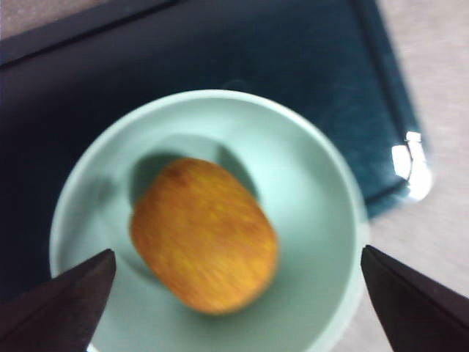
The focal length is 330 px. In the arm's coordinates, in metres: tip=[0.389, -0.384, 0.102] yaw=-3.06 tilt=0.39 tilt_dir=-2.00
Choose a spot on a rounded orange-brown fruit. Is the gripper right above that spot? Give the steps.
Rounded orange-brown fruit: at (203, 235)
Going straight down, the gripper lands at: (233, 244)
Error right in the picture ≈ -0.013 m
Error up in the picture ≈ 0.005 m
Picture right, in the arm's axes = (cos(yaw), sin(yaw)) = (cos(-3.06), sin(-3.06)) = (-0.997, -0.082)
Picture up, in the arm's axes = (-sin(yaw), cos(yaw)) = (0.082, -0.997)
Move = error right × picture right + error up × picture up = -0.013 × (-0.997, -0.082) + 0.005 × (0.082, -0.997) = (0.013, -0.004) m
Target = tip + move = (0.389, -0.384) + (0.013, -0.004) = (0.402, -0.388) m
Distance to move = √(0.013² + (-0.004)²) = 0.014 m
Lined up (within 0.02 m)? 0.014 < 0.02, so yes
